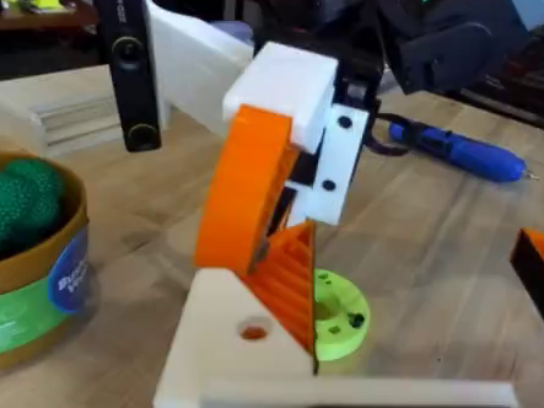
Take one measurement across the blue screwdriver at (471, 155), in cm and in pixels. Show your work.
Real span ~ 24.0 cm
Opposite edges: (390, 128), (538, 178)
Apparent span = sqrt((538 - 390)**2 + (178 - 128)**2) = 156 px
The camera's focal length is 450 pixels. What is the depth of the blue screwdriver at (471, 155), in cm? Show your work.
Depth = focal length * real span / apparent span = 450 * 24.0 / 156 = 69.2 cm
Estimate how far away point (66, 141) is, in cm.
54.6
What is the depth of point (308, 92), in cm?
15.9
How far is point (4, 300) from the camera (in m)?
0.263
